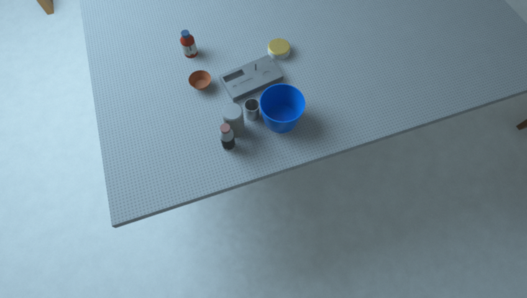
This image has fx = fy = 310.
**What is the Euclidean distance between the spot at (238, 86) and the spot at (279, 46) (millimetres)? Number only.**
235

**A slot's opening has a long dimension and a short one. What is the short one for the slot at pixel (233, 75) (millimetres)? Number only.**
28

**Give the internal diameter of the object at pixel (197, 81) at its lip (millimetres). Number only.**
79

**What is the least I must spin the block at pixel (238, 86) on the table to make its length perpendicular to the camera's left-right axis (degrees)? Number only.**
61

